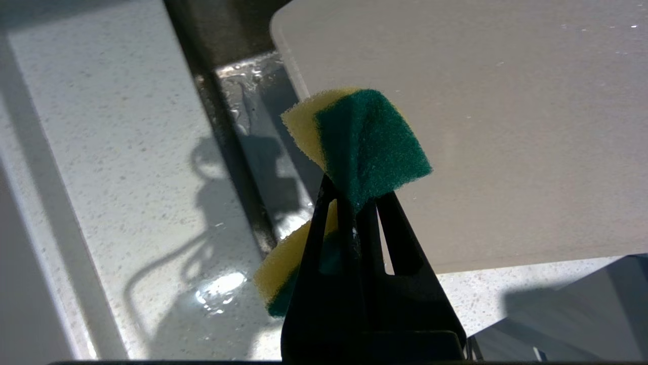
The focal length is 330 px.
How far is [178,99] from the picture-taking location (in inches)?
14.15

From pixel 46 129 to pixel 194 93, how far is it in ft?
0.500

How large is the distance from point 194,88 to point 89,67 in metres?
0.110

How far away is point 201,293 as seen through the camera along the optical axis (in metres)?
0.341

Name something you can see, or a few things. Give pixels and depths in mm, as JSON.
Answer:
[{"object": "small puddle", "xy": [218, 294], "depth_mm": 344}]

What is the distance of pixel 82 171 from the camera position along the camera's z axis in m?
0.337

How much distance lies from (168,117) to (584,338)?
0.841 metres

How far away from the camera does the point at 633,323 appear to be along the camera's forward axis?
1.776 feet

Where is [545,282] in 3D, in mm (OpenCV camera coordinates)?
(271, 118, 392)

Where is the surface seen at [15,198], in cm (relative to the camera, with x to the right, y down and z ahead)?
(-26.9, 1.2, 28.5)

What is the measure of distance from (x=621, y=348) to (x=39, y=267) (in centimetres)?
86.4

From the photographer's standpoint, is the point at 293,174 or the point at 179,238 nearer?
the point at 179,238

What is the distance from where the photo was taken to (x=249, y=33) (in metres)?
0.518

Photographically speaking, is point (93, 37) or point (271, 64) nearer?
point (93, 37)

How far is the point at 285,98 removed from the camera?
1.949 ft

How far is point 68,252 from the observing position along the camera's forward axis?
11.84 inches

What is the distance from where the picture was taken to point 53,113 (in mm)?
339

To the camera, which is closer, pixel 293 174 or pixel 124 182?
pixel 124 182
